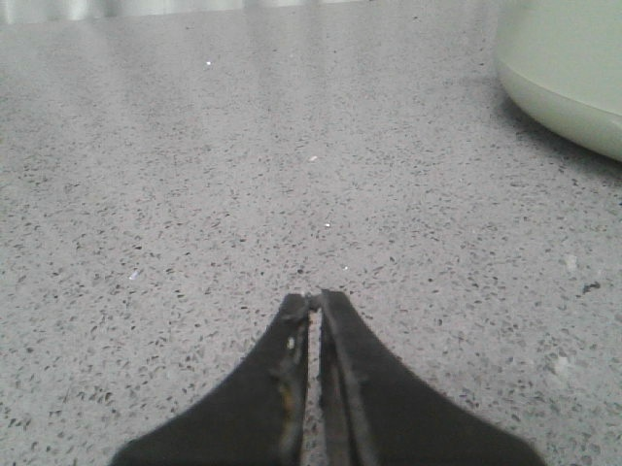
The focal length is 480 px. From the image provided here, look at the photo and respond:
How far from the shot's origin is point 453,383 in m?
0.152

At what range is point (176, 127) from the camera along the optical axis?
1.054 feet

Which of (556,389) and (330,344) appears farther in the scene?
(556,389)

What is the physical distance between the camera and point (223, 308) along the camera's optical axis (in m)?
0.183

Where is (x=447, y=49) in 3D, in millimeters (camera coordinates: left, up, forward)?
(-120, 144, 424)

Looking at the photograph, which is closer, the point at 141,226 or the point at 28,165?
the point at 141,226

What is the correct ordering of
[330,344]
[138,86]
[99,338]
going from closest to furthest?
[330,344], [99,338], [138,86]

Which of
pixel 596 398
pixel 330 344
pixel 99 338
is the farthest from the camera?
pixel 99 338

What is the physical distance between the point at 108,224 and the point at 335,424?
18.0cm

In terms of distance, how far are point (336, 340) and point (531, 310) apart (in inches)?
4.52

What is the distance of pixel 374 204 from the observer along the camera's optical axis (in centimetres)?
23.4

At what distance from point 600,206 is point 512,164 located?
4.8 cm

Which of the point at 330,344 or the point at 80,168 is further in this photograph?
the point at 80,168

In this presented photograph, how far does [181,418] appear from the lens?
0.062 metres

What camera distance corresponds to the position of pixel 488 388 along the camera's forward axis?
149 millimetres

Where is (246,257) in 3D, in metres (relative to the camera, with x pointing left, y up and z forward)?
(0.028, -0.019, 0.206)

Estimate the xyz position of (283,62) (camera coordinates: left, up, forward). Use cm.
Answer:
(2.5, 13.4, 42.5)

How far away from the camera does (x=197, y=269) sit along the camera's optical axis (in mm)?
202

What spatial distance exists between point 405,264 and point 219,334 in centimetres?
7.9

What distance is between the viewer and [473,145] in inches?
10.92

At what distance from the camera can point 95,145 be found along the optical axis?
304 millimetres

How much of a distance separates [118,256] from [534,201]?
0.192 meters

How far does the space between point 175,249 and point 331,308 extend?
0.129 meters
